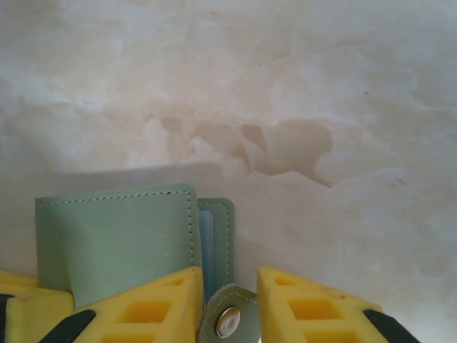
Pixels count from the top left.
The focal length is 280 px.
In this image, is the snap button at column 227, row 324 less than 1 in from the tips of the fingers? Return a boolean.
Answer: True
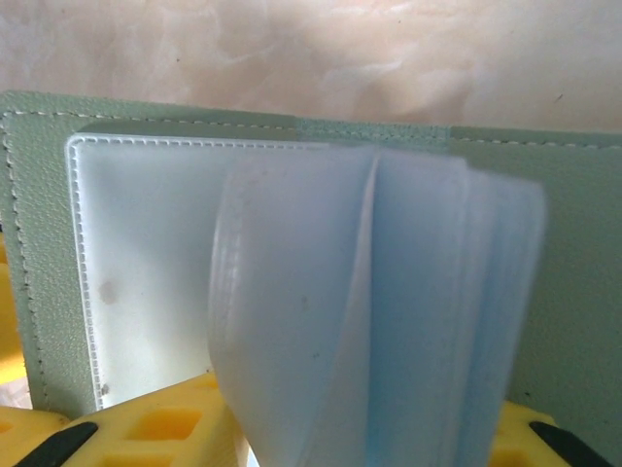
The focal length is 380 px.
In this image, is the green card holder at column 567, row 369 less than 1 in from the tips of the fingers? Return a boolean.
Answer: False
